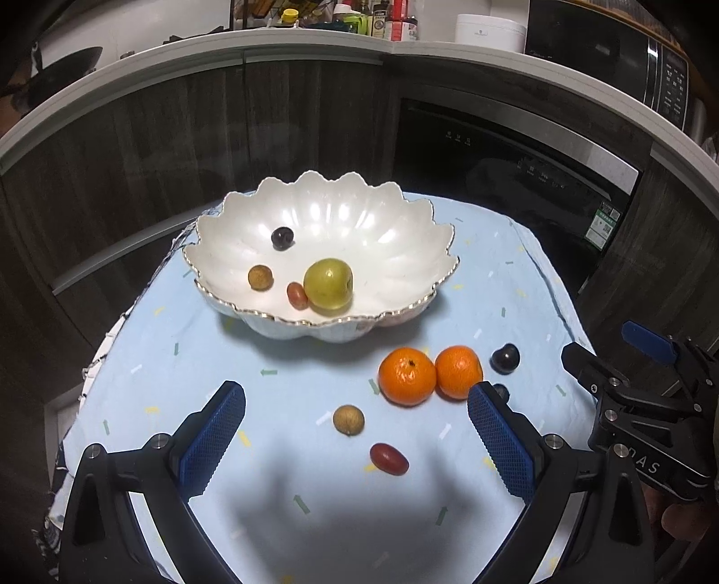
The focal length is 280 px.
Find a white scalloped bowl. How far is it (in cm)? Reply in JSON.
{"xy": [395, 250], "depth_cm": 33.8}
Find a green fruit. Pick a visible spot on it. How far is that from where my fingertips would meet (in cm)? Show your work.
Where the fingertips would meet: pixel (353, 377), depth ≈ 13.1 cm
Green fruit: pixel (328, 278), depth ≈ 24.1 cm
Forward = object depth − fingertip depth = 24.1 − 13.1 = 11.0 cm
Right of the fingertips ≈ -2.3 cm
Down from the fingertips ≈ -5.9 cm
Distance = √(forward² + right² + down²) = √(11.0² + (-2.3)² + (-5.9)²) = 12.7 cm
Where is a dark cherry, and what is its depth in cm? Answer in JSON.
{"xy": [505, 360], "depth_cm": 22.2}
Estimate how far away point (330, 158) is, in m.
0.642
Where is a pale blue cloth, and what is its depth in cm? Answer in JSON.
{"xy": [370, 526], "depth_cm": 14.2}
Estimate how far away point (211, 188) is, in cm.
51.5
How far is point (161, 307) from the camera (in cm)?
25.9
